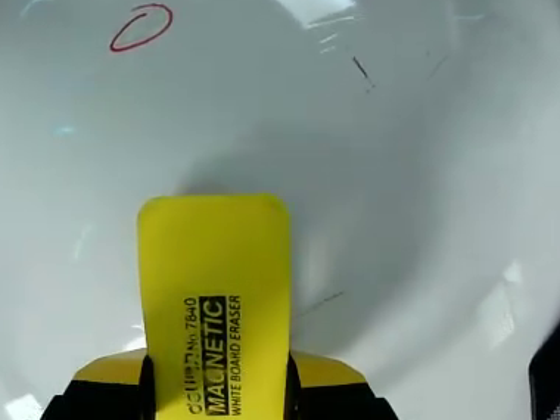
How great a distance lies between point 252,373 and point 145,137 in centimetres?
10.3

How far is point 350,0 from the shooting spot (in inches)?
5.28

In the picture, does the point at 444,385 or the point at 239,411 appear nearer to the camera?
the point at 239,411

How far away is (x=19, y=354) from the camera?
4.36 inches

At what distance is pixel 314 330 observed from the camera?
123 millimetres

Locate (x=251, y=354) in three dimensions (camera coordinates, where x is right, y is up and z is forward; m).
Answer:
(-0.007, -0.044, 0.088)

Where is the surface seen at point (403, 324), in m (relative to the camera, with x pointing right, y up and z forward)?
(0.057, -0.050, 0.125)

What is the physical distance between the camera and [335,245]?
0.411ft

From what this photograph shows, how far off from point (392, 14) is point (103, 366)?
200mm

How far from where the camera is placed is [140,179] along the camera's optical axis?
0.122 metres

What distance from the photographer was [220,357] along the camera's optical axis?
0.086 m

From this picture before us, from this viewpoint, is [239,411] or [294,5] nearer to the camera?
[239,411]

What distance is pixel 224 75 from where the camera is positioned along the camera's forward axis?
127 mm

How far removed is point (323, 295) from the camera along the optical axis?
0.406 feet

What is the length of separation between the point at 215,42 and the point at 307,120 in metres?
0.057

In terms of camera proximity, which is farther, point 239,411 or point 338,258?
point 338,258

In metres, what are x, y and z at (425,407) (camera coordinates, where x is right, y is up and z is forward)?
(0.080, -0.097, 0.124)

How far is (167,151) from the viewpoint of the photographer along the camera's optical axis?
12.3cm

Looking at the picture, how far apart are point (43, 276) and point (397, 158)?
174mm

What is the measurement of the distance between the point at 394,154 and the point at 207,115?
82mm

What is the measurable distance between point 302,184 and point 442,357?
10.9cm
